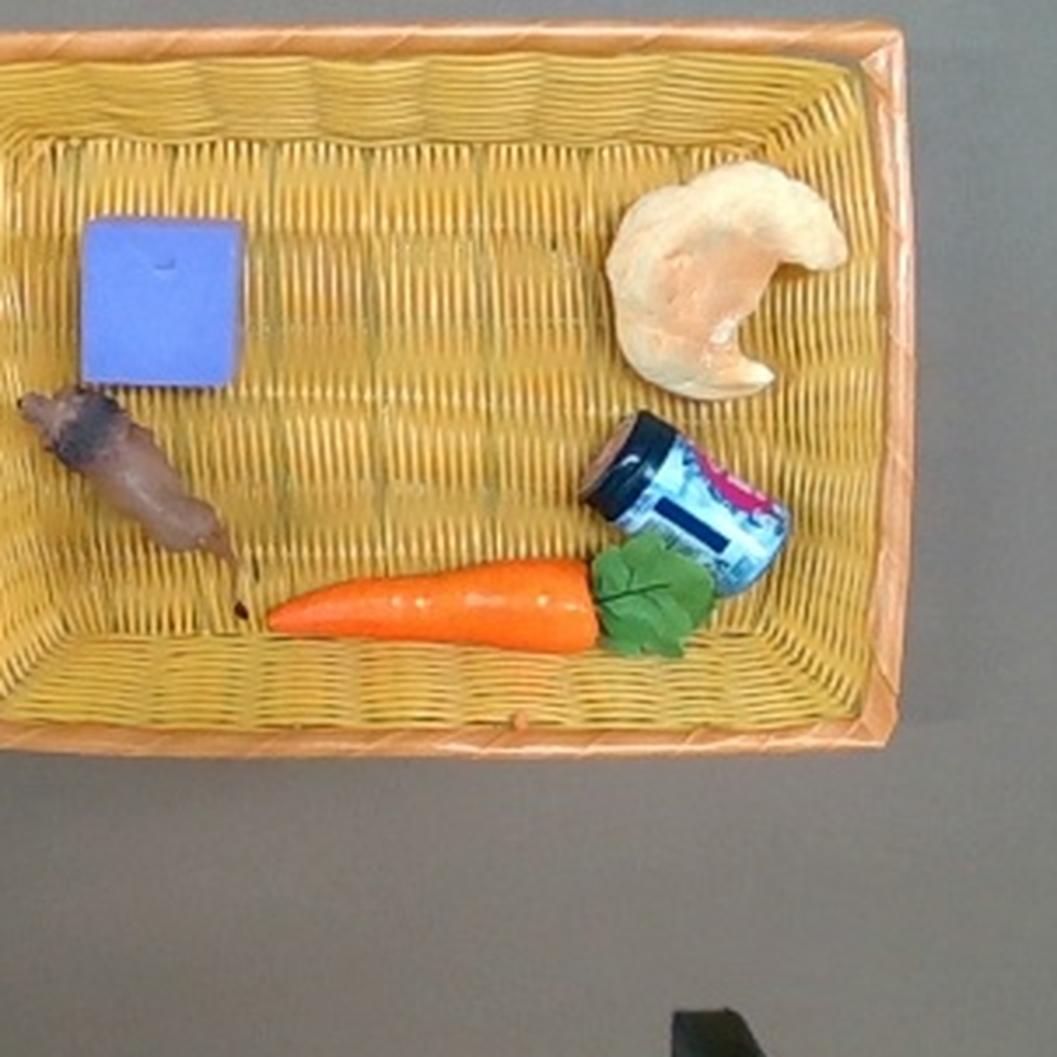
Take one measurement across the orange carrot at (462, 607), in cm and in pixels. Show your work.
Physical size ≈ 13.5 cm
Edge pixels: (281, 607), (593, 607)
Size in pixels = 593 − 281 = 312 px
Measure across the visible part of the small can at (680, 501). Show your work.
Physical size ≈ 8.2 cm
Edge pixels: (607, 448), (768, 566)
Size in pixels = √((768 − 607)² + (566 − 448)²) = 200 px
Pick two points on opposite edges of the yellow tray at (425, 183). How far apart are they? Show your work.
Physical size ≈ 28.3 cm
Edge pixels: (394, 30), (400, 754)
Size in pixels = √((400 − 394)² + (754 − 30)²) = 724 px
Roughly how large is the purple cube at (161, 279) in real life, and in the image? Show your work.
Physical size ≈ 6.4 cm
Edge pixels: (161, 218), (161, 383)
Size in pixels = 383 − 218 = 165 px
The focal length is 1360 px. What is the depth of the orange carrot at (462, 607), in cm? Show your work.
Distance from the camera = focal length × physical size / size in pixels = 1360 × 13.5 / 312 = 58.8 cm
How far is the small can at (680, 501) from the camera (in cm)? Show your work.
Distance from the camera = focal length × physical size / size in pixels = 1360 × 8.2 / 200 = 55.8 cm
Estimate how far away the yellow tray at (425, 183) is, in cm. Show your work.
Distance from the camera = focal length × physical size / size in pixels = 1360 × 28.3 / 724 = 53.2 cm
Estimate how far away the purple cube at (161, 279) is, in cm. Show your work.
Distance from the camera = focal length × physical size / size in pixels = 1360 × 6.4 / 165 = 52.8 cm
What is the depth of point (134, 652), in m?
0.596
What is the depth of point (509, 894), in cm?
62.5
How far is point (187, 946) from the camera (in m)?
0.632
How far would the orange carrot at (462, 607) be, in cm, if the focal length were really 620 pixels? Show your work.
Distance from the camera = focal length × physical size / size in pixels = 620 × 13.5 / 312 = 26.8 cm
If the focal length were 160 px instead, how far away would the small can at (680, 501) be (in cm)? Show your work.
Distance from the camera = focal length × physical size / size in pixels = 160 × 8.2 / 200 = 6.6 cm
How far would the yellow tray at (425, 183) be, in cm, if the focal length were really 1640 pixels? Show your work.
Distance from the camera = focal length × physical size / size in pixels = 1640 × 28.3 / 724 = 64.1 cm
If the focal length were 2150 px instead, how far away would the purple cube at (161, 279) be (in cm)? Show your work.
Distance from the camera = focal length × physical size / size in pixels = 2150 × 6.4 / 165 = 83.4 cm
